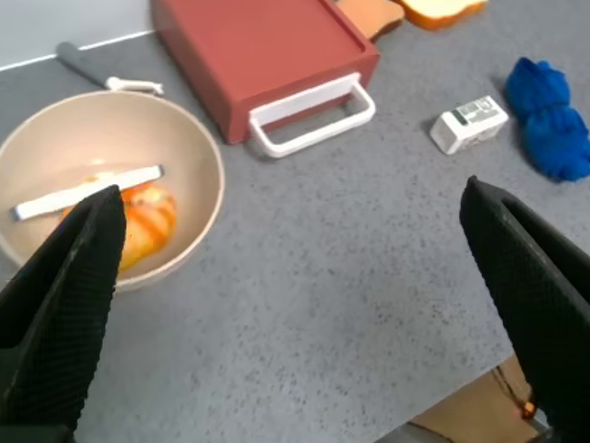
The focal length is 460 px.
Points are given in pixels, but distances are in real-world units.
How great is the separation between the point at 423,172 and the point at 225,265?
0.890 feet

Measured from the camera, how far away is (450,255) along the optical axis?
521 millimetres

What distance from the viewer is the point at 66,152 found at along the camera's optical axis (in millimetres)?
431

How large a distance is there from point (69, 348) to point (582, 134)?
644 millimetres

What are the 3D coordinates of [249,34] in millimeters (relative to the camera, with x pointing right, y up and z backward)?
(-54, 218, -524)

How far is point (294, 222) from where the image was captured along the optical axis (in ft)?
1.649

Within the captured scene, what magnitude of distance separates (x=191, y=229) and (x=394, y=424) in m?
0.259

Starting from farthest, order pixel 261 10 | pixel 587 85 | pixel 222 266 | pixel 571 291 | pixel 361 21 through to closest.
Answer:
1. pixel 587 85
2. pixel 361 21
3. pixel 261 10
4. pixel 222 266
5. pixel 571 291

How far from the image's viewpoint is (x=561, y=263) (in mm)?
92

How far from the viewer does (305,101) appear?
1.734 feet

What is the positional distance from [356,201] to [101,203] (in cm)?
44.4

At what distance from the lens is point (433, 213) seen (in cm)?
54.3

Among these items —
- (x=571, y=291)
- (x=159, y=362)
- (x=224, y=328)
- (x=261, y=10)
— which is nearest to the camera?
(x=571, y=291)

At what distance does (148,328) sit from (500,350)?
1.162 feet

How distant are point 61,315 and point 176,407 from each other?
0.356 meters

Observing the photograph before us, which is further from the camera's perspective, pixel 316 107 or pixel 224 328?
pixel 316 107

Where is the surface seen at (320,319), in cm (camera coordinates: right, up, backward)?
(2.5, -9.8, -45.8)

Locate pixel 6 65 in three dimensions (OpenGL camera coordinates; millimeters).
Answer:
(-355, 192, -524)

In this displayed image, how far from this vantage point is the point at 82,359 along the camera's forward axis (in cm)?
8.7

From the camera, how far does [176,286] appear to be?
444mm

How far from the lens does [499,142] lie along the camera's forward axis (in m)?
0.614

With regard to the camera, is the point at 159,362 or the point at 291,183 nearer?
the point at 159,362

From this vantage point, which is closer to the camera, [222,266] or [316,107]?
[222,266]
